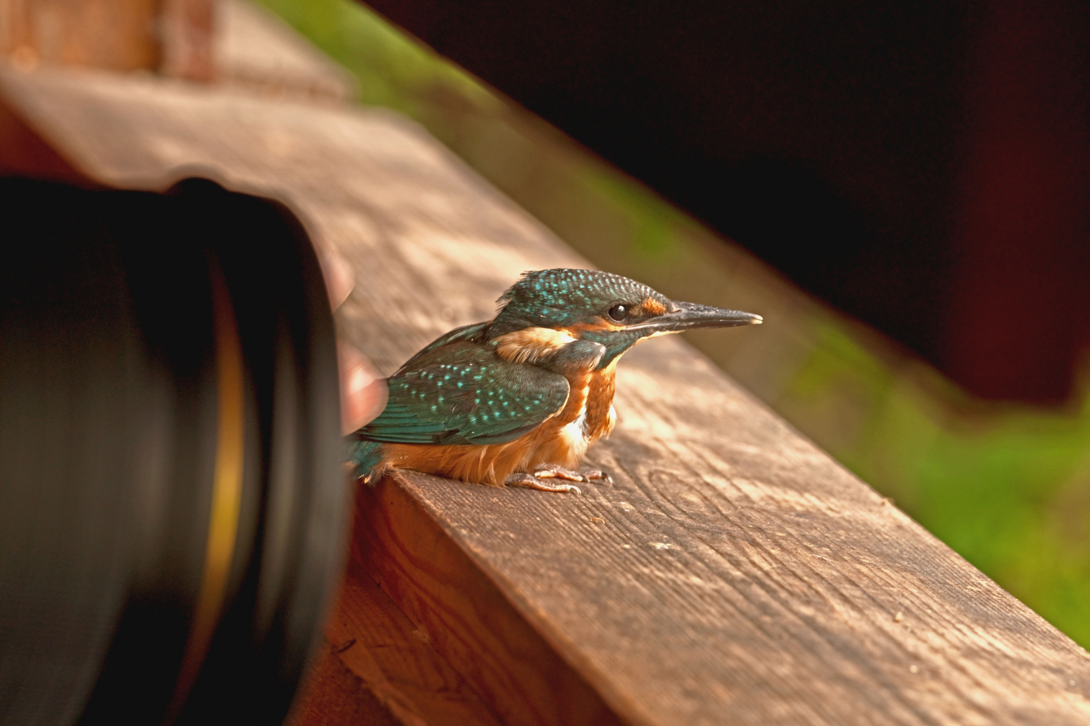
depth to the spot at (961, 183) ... 0.542 m
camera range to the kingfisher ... 0.398 m
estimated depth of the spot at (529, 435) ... 0.400 m
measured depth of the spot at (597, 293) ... 0.409 m
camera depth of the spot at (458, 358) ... 0.409 m
